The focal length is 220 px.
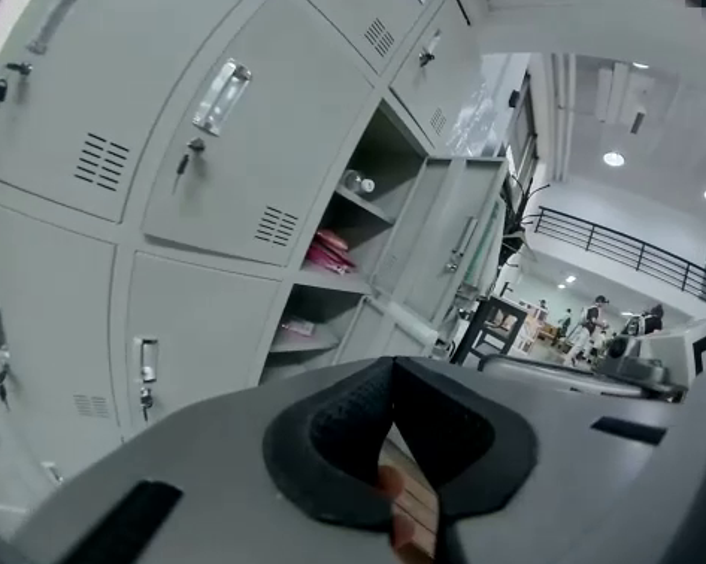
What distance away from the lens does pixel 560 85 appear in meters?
2.008

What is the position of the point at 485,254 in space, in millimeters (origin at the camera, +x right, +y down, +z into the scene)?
(797, -151, 1199)

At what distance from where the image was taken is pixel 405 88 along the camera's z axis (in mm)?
401

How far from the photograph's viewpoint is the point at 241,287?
0.415m

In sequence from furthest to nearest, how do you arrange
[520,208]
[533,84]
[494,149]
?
[533,84] > [494,149] > [520,208]

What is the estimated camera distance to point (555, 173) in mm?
4279

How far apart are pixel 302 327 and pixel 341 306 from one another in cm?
14.7

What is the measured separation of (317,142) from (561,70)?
4976mm

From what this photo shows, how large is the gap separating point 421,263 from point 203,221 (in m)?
0.455

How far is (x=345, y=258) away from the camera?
0.657 meters

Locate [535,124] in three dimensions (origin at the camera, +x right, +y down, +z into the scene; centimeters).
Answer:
(385.8, -334.3, 311.3)

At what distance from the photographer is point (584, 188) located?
377.7 centimetres

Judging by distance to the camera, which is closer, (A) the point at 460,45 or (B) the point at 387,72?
(B) the point at 387,72

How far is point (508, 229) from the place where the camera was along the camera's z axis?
138.5 cm

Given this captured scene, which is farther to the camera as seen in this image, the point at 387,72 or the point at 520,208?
the point at 520,208

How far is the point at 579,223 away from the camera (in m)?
3.961

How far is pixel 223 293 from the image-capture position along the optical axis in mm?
397

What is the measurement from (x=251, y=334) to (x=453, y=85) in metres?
0.862

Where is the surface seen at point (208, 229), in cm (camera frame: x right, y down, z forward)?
(-23.2, -7.6, 33.0)

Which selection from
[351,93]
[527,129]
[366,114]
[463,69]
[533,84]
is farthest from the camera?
[527,129]

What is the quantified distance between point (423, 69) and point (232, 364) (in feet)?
2.751

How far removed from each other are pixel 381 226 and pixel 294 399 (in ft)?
2.238

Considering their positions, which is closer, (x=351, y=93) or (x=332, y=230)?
(x=351, y=93)
